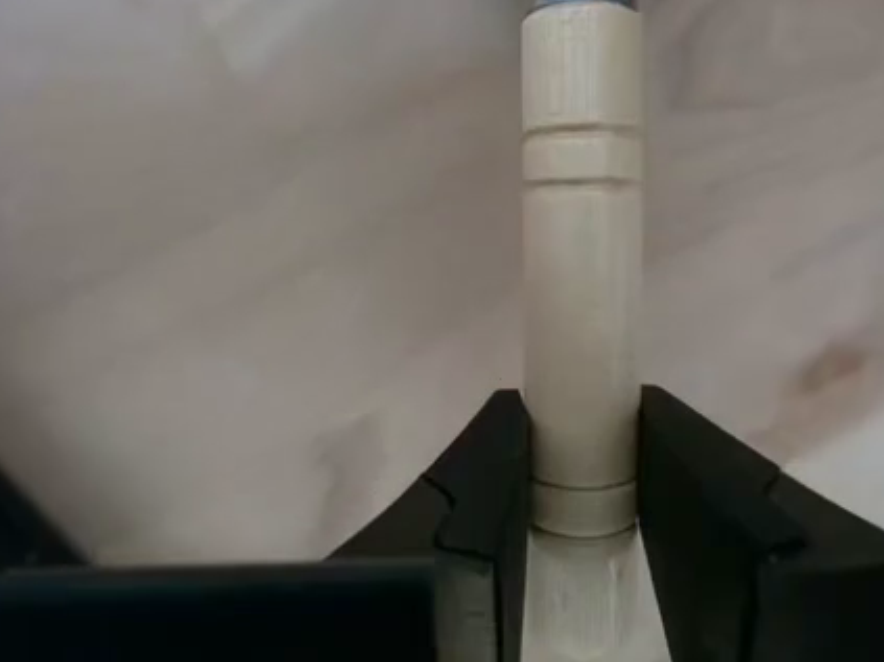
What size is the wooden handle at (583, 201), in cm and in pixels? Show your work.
Physical size ≈ 7.1 cm
Edges: (583, 3), (583, 535)
Apparent size = 535 - 3 = 532 px
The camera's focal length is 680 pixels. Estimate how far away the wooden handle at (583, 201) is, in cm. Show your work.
Distance = focal length * physical size / apparent size = 680 * 7.1 / 532 = 9.1 cm
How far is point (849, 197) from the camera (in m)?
0.13
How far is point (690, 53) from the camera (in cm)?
12.0
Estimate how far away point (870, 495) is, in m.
0.16
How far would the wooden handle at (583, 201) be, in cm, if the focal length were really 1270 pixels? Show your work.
Distance = focal length * physical size / apparent size = 1270 * 7.1 / 532 = 16.9 cm
